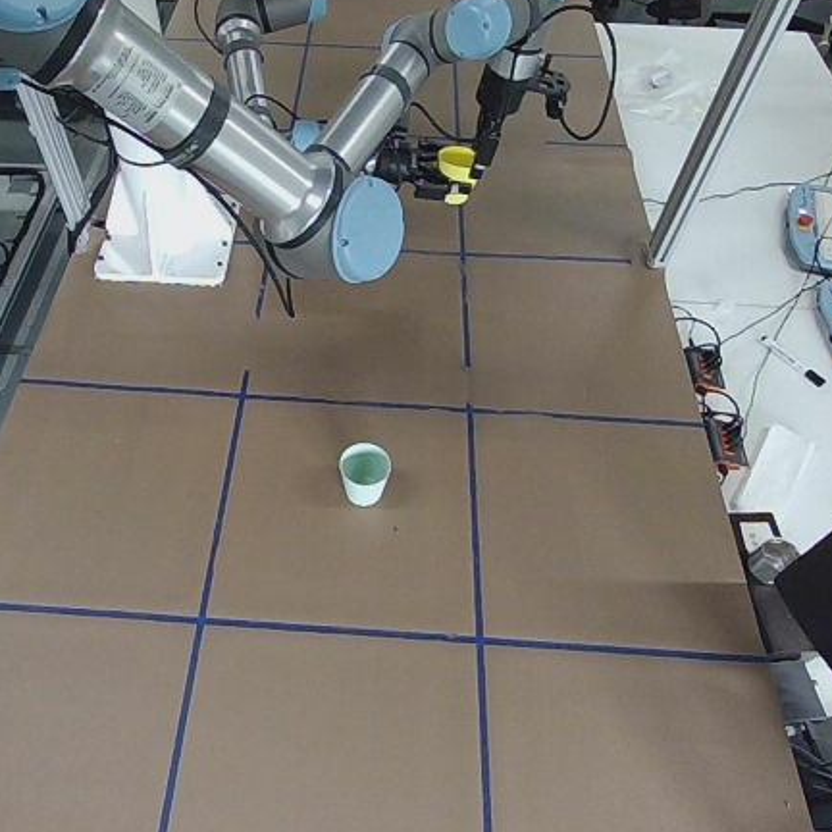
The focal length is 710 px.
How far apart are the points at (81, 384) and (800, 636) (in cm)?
120.9
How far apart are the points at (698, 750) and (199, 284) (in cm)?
112.6
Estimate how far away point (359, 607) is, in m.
1.030
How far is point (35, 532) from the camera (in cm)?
110.2
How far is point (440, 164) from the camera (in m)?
1.272
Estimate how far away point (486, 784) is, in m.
0.903
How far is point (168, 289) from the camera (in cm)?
140.2
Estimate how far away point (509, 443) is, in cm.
119.6
